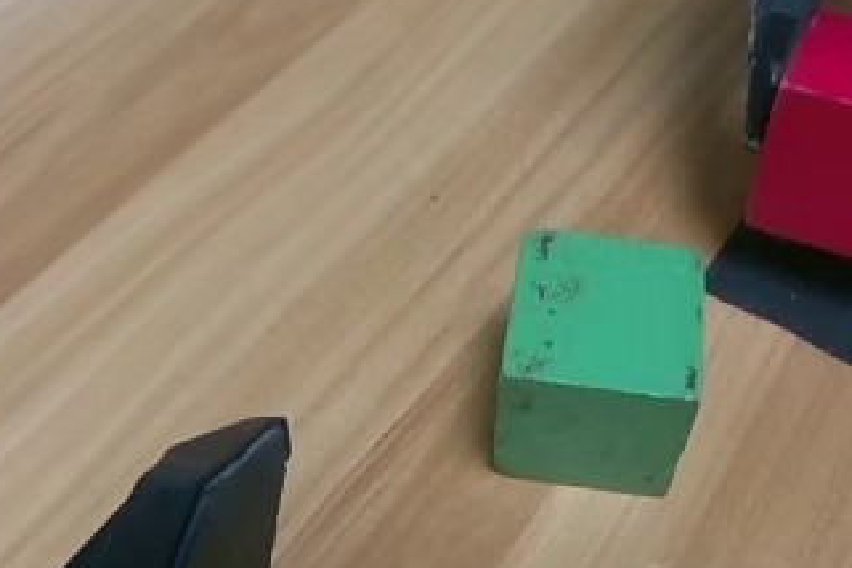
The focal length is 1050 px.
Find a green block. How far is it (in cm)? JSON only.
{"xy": [601, 383], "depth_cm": 20.0}
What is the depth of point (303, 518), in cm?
22.3
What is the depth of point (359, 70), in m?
0.31
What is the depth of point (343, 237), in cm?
27.0
